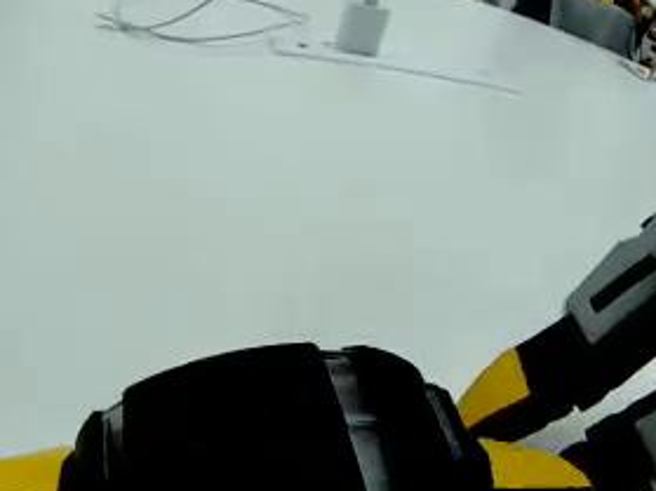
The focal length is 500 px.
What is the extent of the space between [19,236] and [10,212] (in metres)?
0.02

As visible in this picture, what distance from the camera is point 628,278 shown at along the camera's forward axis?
0.14 m

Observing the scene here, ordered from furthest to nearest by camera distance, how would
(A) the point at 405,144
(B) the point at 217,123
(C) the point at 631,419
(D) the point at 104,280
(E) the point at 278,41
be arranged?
(E) the point at 278,41 > (A) the point at 405,144 > (B) the point at 217,123 > (D) the point at 104,280 > (C) the point at 631,419

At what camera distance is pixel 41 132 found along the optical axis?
0.842 ft

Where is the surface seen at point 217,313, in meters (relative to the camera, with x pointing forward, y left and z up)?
(0.197, 0.044, -0.028)

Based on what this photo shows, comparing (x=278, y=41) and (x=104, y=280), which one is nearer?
(x=104, y=280)

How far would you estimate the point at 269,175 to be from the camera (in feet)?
0.92

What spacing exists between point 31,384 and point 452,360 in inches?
6.67

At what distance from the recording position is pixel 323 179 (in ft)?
0.95

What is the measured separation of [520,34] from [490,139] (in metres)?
0.65

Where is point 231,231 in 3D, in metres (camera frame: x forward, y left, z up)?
(0.237, 0.046, 0.007)

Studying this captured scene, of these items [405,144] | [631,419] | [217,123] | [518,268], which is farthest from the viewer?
[405,144]

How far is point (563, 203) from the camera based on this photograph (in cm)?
35.5

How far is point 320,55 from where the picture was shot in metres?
0.46

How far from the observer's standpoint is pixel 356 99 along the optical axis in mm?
394

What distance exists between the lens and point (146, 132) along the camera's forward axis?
283 mm

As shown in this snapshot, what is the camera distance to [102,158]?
253mm

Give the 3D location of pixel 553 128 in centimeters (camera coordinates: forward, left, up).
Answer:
(48.7, -24.4, 12.3)

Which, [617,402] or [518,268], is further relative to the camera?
[518,268]

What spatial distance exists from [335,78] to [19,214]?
29.6cm

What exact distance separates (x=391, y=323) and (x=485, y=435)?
77 millimetres

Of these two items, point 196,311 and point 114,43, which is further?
point 114,43

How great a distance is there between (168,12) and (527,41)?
0.70 m
